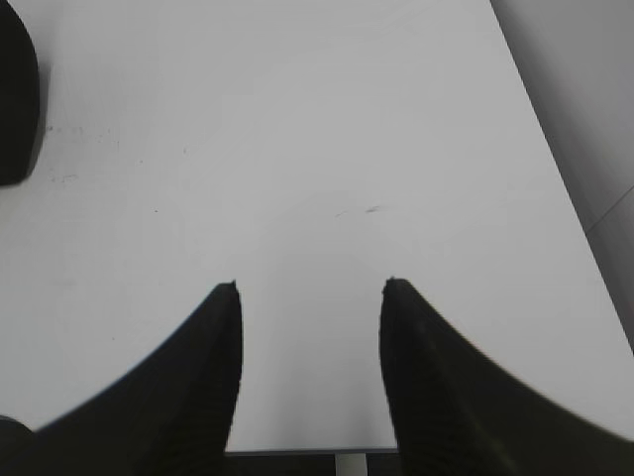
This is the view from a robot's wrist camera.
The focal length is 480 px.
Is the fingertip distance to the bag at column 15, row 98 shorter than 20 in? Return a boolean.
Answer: True
